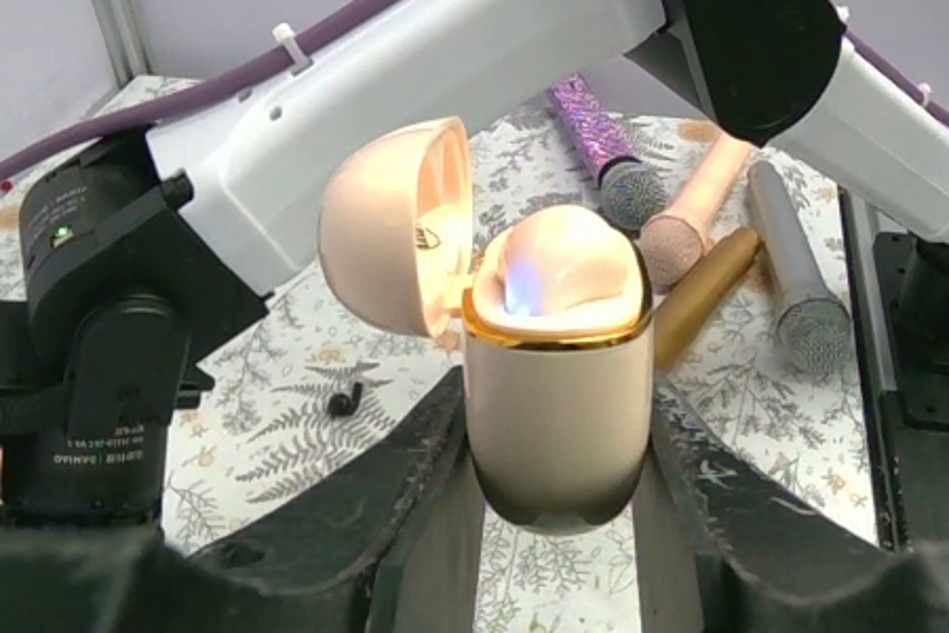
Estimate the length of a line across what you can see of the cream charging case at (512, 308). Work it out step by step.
Real span ≈ 4.9 cm
Edge pixels: (384, 136), (637, 477)
Span in pixels = sqrt((637 - 384)^2 + (477 - 136)^2) = 425 px
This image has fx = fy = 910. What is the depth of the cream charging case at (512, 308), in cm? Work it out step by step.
Distance = focal length * real span / span in pixels = 910 * 4.9 / 425 = 10.5 cm
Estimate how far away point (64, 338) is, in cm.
28.7
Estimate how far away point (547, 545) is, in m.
0.50
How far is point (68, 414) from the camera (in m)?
0.29
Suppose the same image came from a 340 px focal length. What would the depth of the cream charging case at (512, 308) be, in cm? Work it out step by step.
Distance = focal length * real span / span in pixels = 340 * 4.9 / 425 = 3.9 cm
